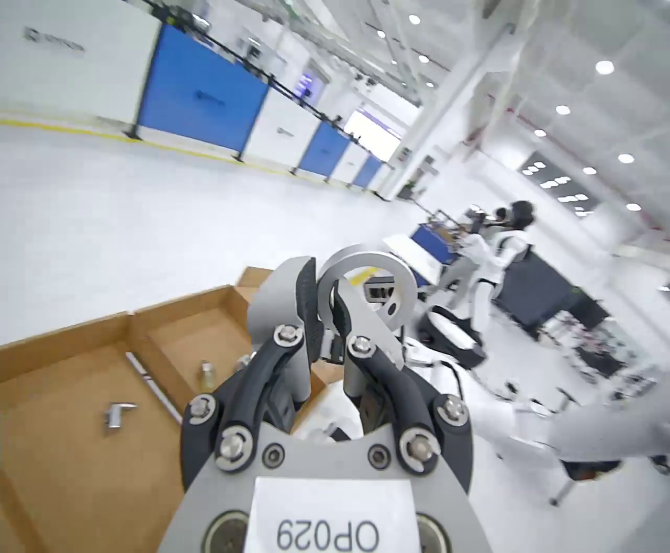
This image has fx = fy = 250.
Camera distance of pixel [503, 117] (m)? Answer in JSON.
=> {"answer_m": 6.36}
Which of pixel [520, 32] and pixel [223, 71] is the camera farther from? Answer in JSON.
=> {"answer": "pixel [520, 32]"}
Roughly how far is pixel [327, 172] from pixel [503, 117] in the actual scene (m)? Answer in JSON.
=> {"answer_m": 5.34}
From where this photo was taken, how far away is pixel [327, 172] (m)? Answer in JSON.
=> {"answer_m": 5.11}
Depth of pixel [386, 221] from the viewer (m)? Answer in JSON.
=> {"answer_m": 5.60}
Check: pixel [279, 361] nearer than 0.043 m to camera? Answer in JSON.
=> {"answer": false}
